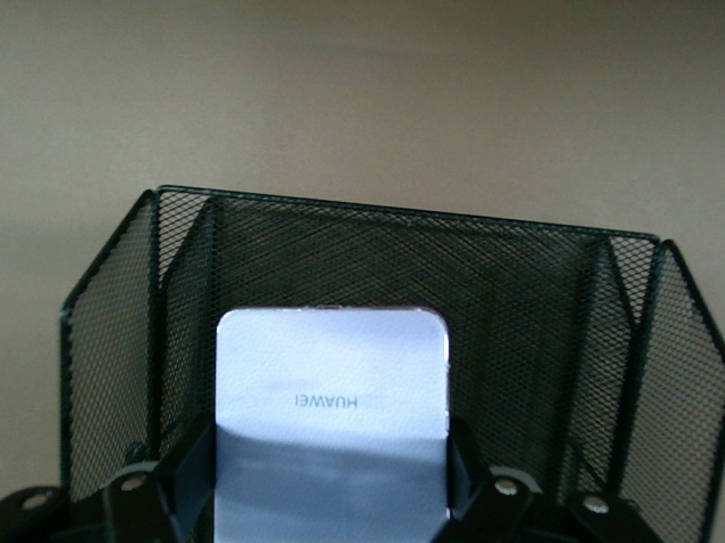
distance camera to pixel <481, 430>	29 cm.
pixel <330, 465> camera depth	14 cm.
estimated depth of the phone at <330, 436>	14 cm.
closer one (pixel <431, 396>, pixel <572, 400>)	Pixel <431, 396>.
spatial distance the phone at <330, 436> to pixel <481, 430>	18 cm.
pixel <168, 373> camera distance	24 cm.
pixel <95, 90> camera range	28 cm.
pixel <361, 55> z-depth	27 cm.
